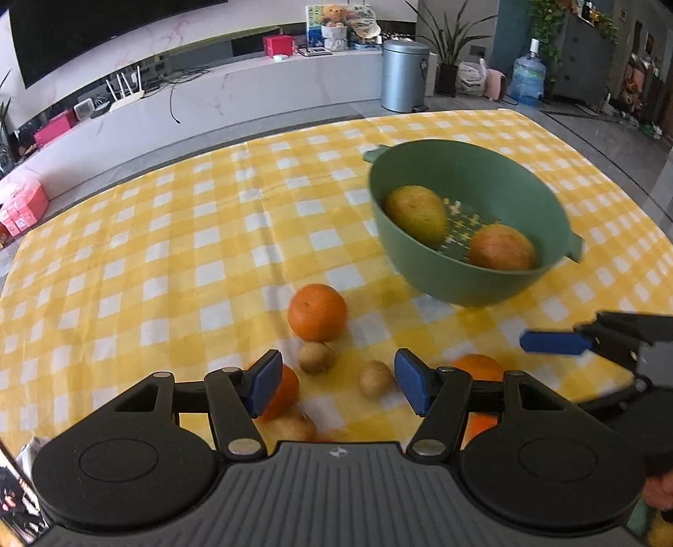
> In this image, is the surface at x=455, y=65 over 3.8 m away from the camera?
no
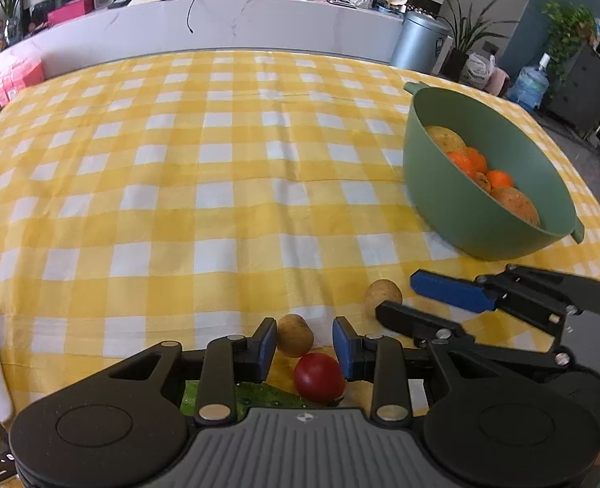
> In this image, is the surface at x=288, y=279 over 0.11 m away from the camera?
yes
